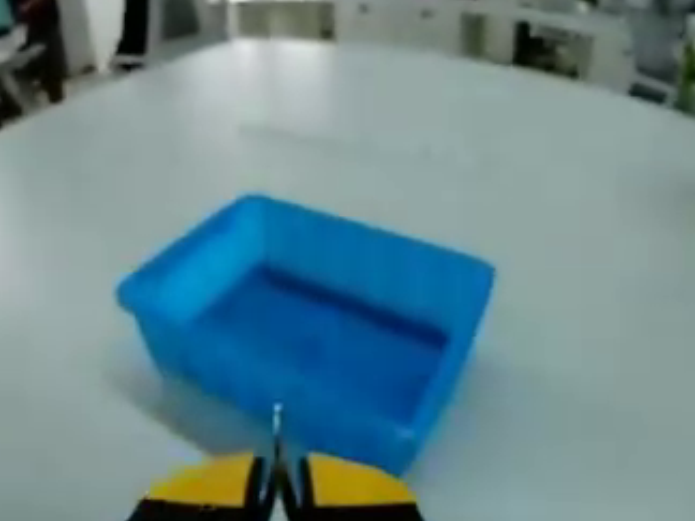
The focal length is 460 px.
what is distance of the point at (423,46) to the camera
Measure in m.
The depth is 2.358 m.
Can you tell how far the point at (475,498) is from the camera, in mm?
Around 191 mm.
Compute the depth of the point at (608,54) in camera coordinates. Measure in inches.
It's 77.8 in away.
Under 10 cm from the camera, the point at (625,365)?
No
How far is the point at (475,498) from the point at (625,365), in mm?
About 143 mm.
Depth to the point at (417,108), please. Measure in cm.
63.2 cm from the camera.
